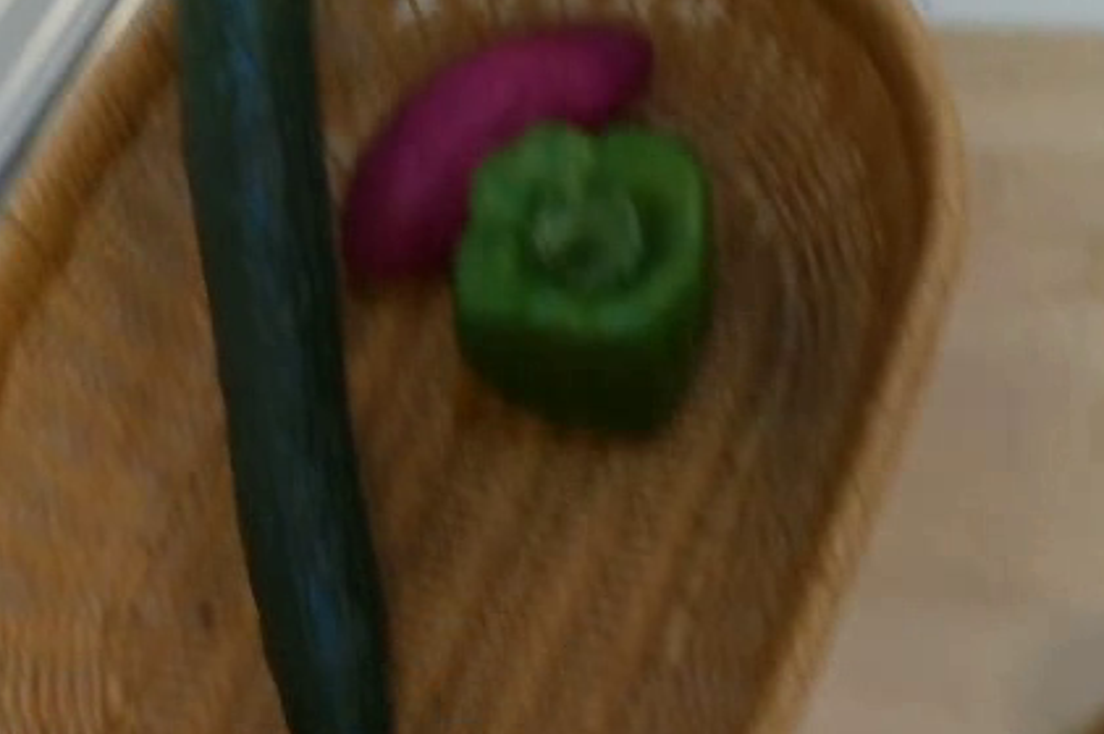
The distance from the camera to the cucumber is 17.1 inches.
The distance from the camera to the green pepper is 16.0 inches.
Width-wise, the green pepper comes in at 2.6 inches.
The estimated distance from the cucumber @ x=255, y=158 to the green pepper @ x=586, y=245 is 3.9 inches.
